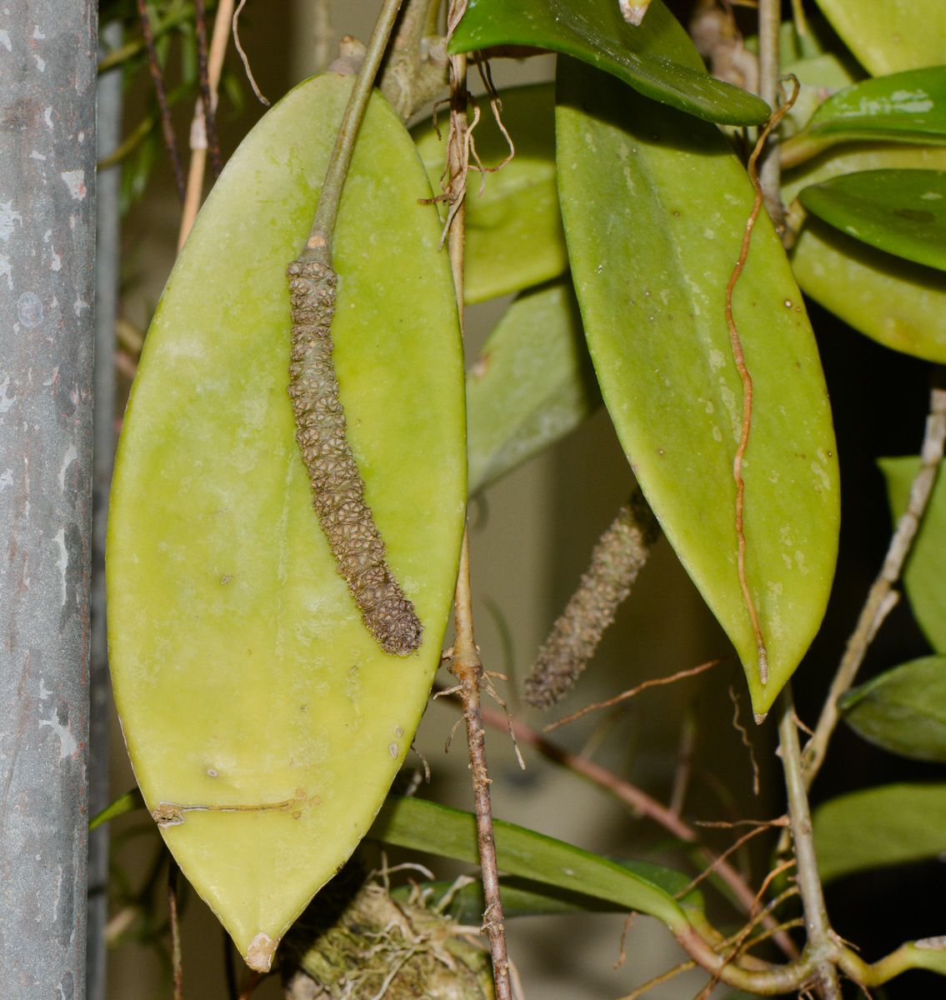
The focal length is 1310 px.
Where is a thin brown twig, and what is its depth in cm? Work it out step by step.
Location: (467, 644)
Endpoints: (453, 0), (502, 994)
Size in pixels = √((502 - 453)² + (994 - 0)²) = 995 px
Real size ≈ 15.1 cm
Depth = focal length · real size / size in pixels = 1310 · 15.1 / 995 = 19.9 cm
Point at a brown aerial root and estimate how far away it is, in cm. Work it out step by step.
Location: (746, 377)
Endpoints: (761, 682), (796, 82)
Size in pixels = √((796 - 761)² + (682 - 82)²) = 601 px
Real size ≈ 9.3 cm
Depth = focal length · real size / size in pixels = 1310 · 9.3 / 601 = 20.3 cm
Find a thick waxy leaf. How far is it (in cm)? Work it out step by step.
Location: (252, 536)
Endpoints: (240, 950), (330, 74)
Size in pixels = √((330 - 240)² + (950 - 74)²) = 881 px
Real size ≈ 12.8 cm
Depth = focal length · real size / size in pixels = 1310 · 12.8 / 881 = 19.0 cm
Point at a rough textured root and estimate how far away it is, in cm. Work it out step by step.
Location: (340, 464)
Endpoints: (292, 263), (388, 650)
Size in pixels = √((388 - 292)² + (650 - 263)²) = 399 px
Real size ≈ 5.8 cm
Depth = focal length · real size / size in pixels = 1310 · 5.8 / 399 = 19.0 cm
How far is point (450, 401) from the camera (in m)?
0.195
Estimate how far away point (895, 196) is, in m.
0.224
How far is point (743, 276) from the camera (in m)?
0.216
